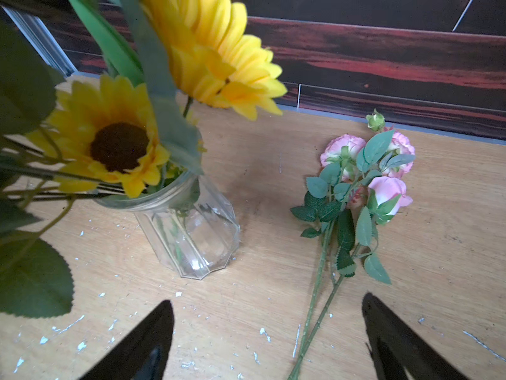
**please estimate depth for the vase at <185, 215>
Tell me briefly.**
It's about 21.6cm away.

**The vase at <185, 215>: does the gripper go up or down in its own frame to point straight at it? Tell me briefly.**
The gripper should go down.

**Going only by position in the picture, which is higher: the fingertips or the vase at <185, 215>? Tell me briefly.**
The vase at <185, 215> is higher in the picture.

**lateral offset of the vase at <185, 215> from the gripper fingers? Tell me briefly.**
It comes to 8.1cm left.

